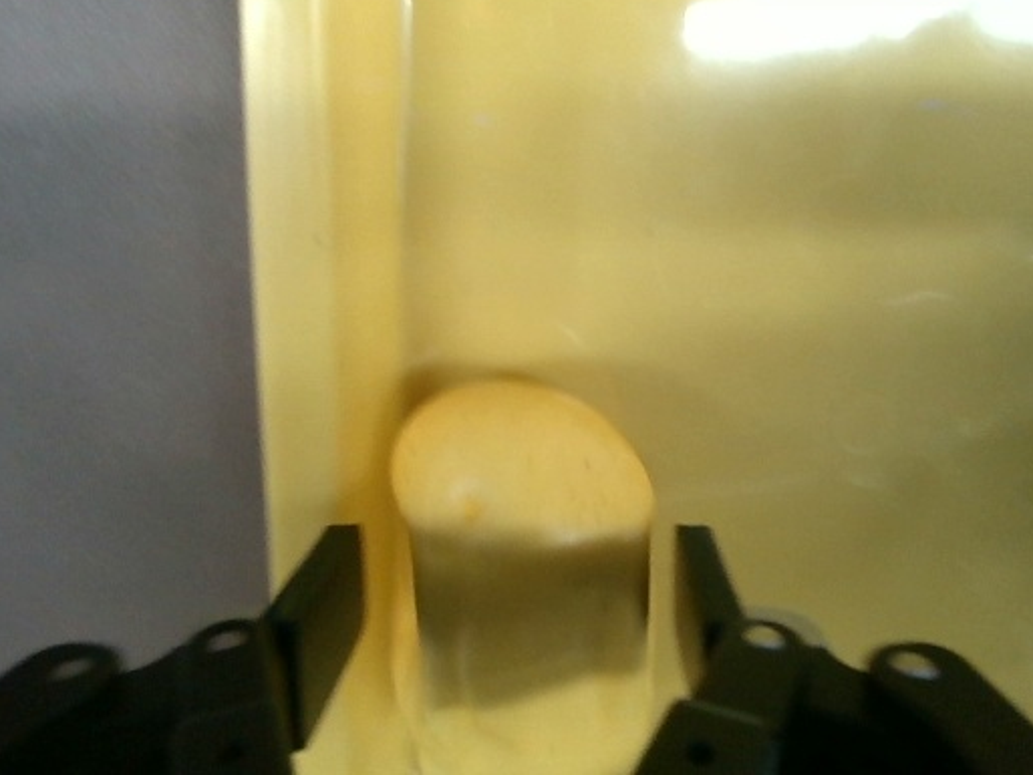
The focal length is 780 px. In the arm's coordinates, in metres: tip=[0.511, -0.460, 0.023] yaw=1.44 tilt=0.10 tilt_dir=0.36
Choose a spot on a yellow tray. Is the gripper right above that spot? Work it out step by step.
Yellow tray: at (774, 131)
Going straight down, the gripper lands at: (518, 595)
Offset right in the picture ~ 0.060 m
Offset up in the picture ~ 0.096 m
Picture right, in the arm's axes = (cos(yaw), sin(yaw)) = (cos(1.44), sin(1.44)) = (0.130, 0.991)
Picture up, in the arm's axes = (-sin(yaw), cos(yaw)) = (-0.991, 0.130)
Move = offset right * picture right + offset up * picture up = 0.060 * (0.130, 0.991) + 0.096 * (-0.991, 0.130) = (-0.087, 0.072) m
Goal = tip + move = (0.511, -0.460) + (-0.087, 0.072) = (0.424, -0.388) m
Distance to move = sqrt((-0.087)**2 + 0.072**2) = 0.113 m
Lined up (within 0.02 m)? 0.113 >= 0.02, so no
